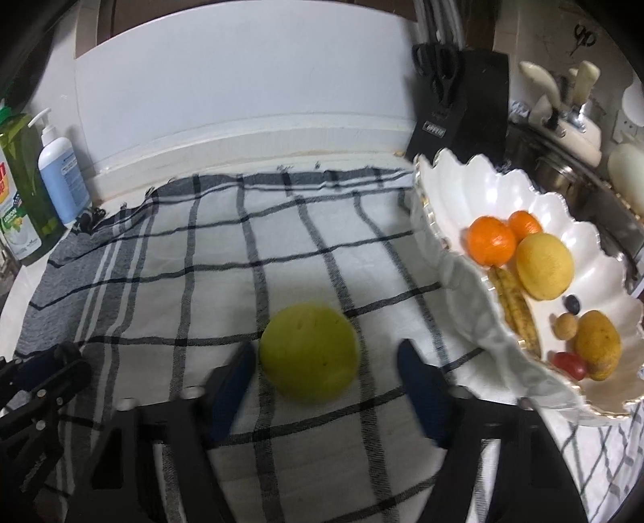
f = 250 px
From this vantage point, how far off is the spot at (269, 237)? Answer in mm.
About 201 mm from the camera.
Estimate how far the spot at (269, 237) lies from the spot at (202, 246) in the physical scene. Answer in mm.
58 mm
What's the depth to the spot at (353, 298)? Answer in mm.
Close to 164 mm.
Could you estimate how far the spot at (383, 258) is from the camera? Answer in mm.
The spot at (383, 258) sits about 192 mm away.
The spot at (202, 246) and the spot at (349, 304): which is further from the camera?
The farther one is the spot at (202, 246).
